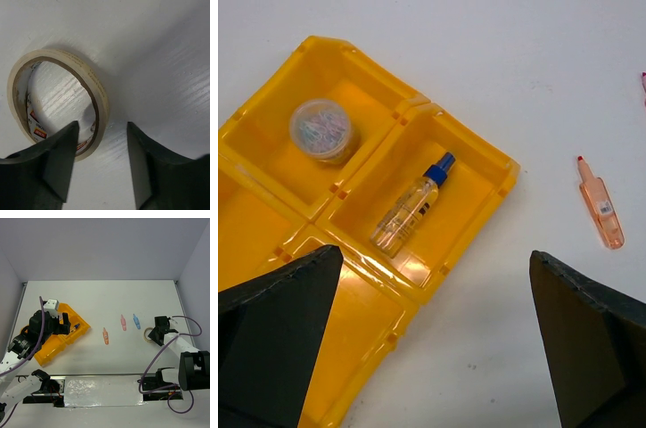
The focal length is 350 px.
Which is the far one, the spot at (599, 58) or the yellow-orange tray at (224, 222)?
Answer: the spot at (599, 58)
As seen in the photo, which lies farther from the camera: the spot at (526, 394) or the spot at (622, 130)?
Answer: the spot at (622, 130)
what depth is the spot at (218, 408) at
(in centimeters) A rough figure will do.
Answer: about 8 centimeters
Report the point-to-point distance between the blue cap at (437, 174) and the yellow-orange tray at (224, 222). (in centimeters) A rough figure will do.
Answer: about 23 centimeters
From this vantage point, how far off is the round greyish jar at (323, 130)? (in centimeters) A rough figure will do.
Answer: about 36 centimeters
Would you say the blue cap at (437, 174) lies more than 79 centimeters from where the camera is? Write 1 for yes and 0 for no.
Answer: 0
